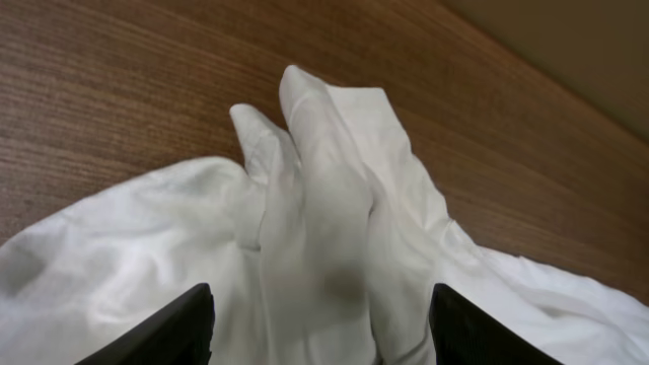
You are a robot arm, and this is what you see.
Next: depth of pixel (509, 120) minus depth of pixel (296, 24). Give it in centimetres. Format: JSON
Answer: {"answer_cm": 7.2}
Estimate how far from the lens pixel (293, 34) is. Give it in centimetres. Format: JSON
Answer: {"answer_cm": 17.5}
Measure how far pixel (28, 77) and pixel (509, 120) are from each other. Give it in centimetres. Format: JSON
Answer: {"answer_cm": 28.1}
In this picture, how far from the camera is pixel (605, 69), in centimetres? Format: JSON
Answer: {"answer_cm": 27.6}
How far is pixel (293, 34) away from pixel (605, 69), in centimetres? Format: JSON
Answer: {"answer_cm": 27.4}
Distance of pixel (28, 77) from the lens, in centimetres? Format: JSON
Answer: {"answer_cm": 12.0}
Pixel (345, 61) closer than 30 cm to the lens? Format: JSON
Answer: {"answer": true}
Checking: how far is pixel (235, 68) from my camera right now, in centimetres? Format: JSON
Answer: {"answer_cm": 15.7}
